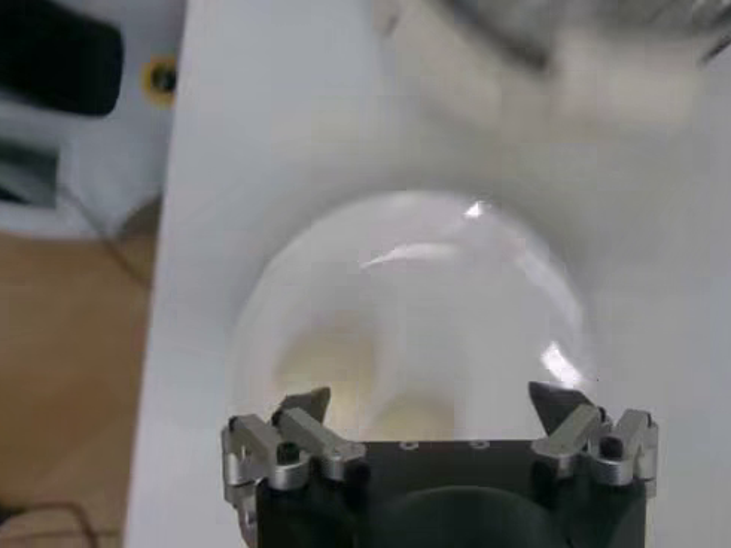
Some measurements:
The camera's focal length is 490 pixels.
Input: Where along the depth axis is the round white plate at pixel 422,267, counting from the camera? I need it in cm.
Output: Roughly 42.8 cm.
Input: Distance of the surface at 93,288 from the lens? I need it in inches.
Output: Roughly 46.3 in.
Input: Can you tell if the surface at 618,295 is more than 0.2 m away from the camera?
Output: Yep.
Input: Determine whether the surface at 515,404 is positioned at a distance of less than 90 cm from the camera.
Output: Yep.
